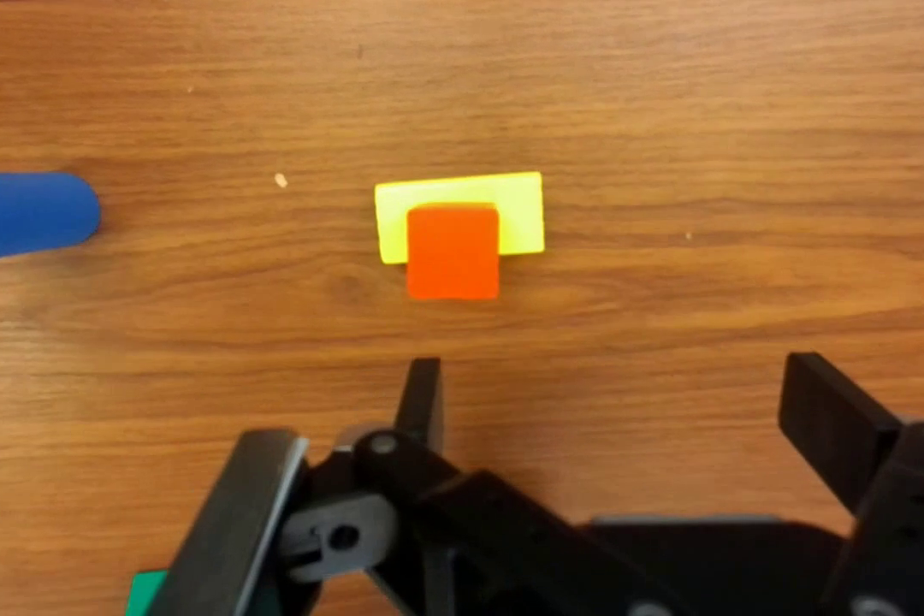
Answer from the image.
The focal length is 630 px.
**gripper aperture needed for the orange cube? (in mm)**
30 millimeters

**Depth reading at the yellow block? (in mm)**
225 millimeters

